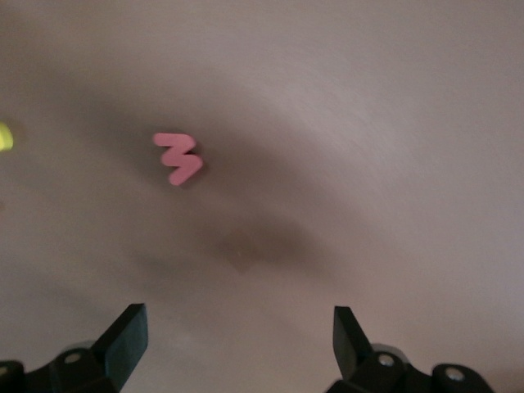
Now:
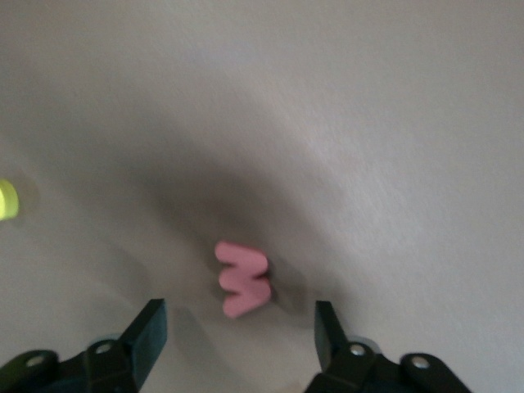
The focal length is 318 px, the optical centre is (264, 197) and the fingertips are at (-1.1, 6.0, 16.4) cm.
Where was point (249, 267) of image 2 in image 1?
[181, 146]
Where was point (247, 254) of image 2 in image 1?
[177, 137]
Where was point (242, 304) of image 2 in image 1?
[182, 174]
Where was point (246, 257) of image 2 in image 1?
[177, 139]
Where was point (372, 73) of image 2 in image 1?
out of view
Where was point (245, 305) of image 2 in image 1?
[184, 175]
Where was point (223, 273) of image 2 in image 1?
[163, 154]
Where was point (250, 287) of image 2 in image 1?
[185, 161]
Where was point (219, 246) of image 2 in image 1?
[156, 136]
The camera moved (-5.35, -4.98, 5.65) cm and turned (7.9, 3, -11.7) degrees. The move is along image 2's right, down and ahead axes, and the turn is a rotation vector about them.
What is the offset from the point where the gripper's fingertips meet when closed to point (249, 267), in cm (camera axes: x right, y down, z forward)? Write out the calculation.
Same point in image 1: (181, 146)
Lens distortion: small
Without the rotation = (181, 146) rotated by (-7.9, -3, 11.7) degrees = (172, 172)
Parallax in y = 172 − 267 = -95 px
Pixels from centre = 172 − 197 = -25 px
Depth = (focal length × move down − pixels from centre × move ahead) / parallax = (318 × (-4.98) − (-25) × 5.65) / (-95) = (-1583.64 − (-141.25)) / (-95) = -1442.39 / (-95) = 15.2 cm
Right of the camera = (x − centre x) × depth / focal length = (249 − 264) × 15.2 / 318 = -0.7 cm
Down from the camera = (y − centre y) × depth / focal length = (267 − 197) × 15.2 / 318 = 3.3 cm
Offset = (right, down, depth) − fingertips = (-0.7, 3.3, 15.2) − (-1.1, 6.0, 16.4) = (0.4, -2.7, -1.2) cm
Between the fingers? no
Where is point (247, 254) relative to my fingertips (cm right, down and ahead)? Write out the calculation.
Same point in image 1: (177, 137)
Lens distortion: small
Without the rotation = (177, 137) rotated by (-7.9, -3, 11.7) degrees = (170, 163)
Parallax in y = 163 − 254 = -91 px
Pixels from centre = 163 − 197 = -34 px
Depth = (focal length × move down − pixels from centre × move ahead) / parallax = (318 × (-4.98) − (-34) × 5.65) / (-91) = (-1583.64 − (-192.1)) / (-91) = -1391.54 / (-91) = 15.3 cm
Right of the camera = (x − centre x) × depth / focal length = (247 − 264) × 15.3 / 318 = -0.8 cm
Down from the camera = (y − centre y) × depth / focal length = (254 − 197) × 15.3 / 318 = 2.7 cm
Offset = (right, down, depth) − fingertips = (-0.8, 2.7, 15.3) − (-1.1, 6.0, 16.4) = (0.3, -3.3, -1.1) cm
Between the fingers? no
